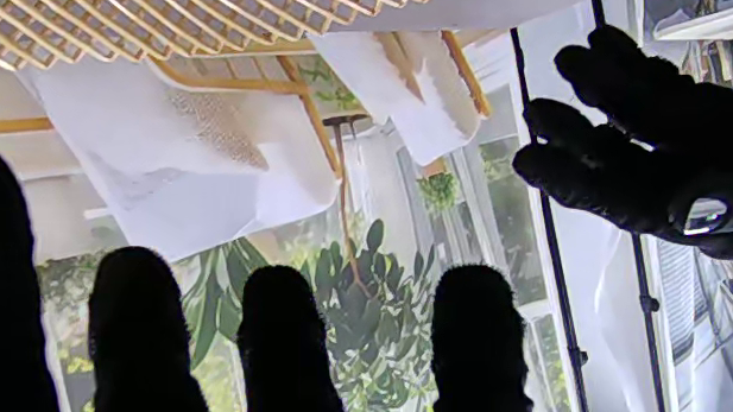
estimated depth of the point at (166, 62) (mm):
634
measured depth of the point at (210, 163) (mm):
662
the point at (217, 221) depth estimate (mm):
660
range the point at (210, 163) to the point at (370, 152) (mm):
359
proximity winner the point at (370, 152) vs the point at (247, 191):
point at (247, 191)
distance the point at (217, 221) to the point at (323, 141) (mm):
251
